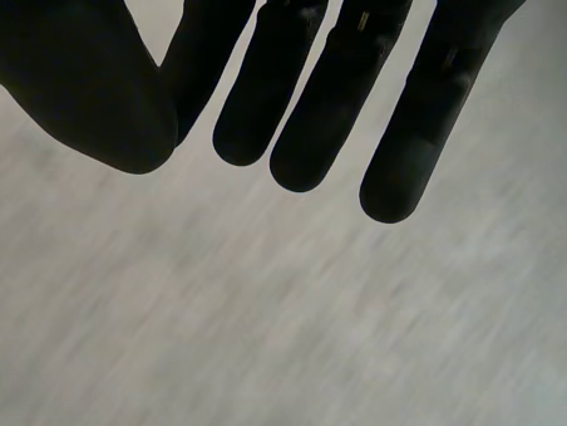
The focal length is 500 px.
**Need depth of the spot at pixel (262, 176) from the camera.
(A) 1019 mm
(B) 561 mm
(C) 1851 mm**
B

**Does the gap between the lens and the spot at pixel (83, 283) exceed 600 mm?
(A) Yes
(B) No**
B

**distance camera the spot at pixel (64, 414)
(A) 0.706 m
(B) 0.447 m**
B

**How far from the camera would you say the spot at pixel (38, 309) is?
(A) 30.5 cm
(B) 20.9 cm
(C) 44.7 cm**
C

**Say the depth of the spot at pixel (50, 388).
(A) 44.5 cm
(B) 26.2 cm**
A

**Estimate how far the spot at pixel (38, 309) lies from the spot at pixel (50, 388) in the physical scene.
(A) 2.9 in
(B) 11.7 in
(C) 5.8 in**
A

